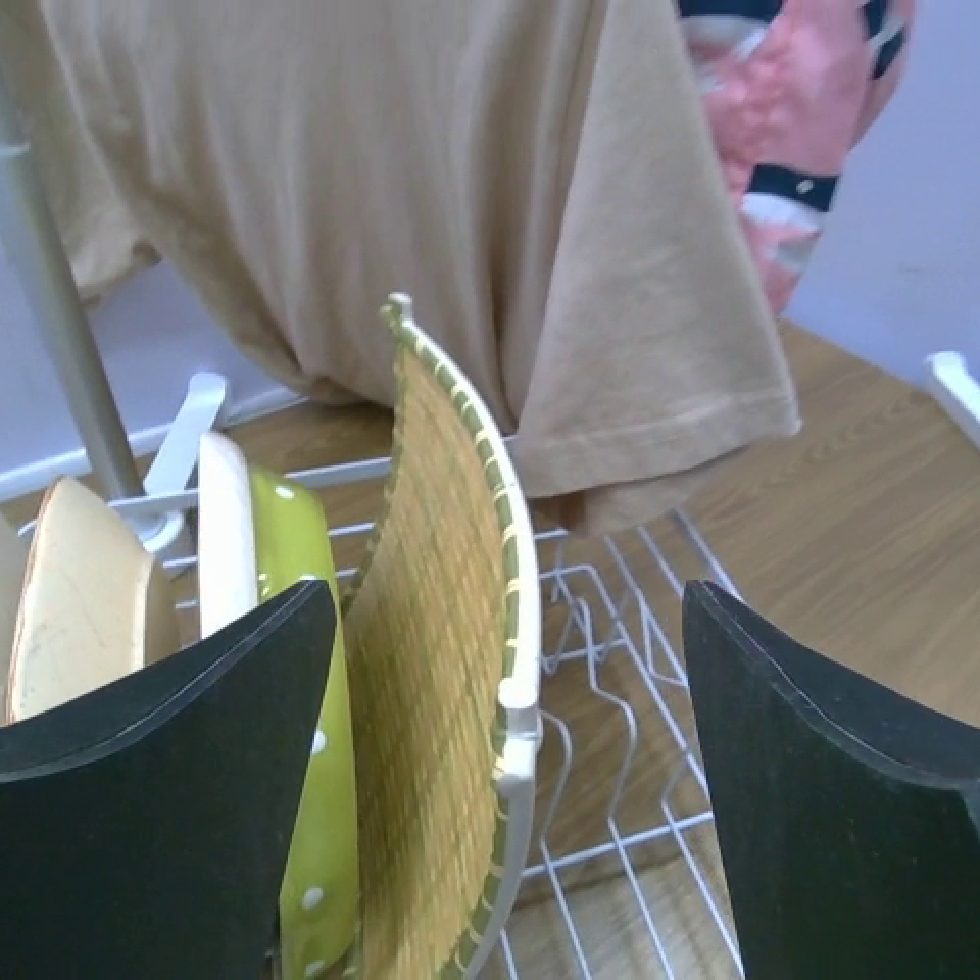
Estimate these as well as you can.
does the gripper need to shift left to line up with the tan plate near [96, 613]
Yes.
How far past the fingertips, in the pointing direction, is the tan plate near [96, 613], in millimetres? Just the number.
44
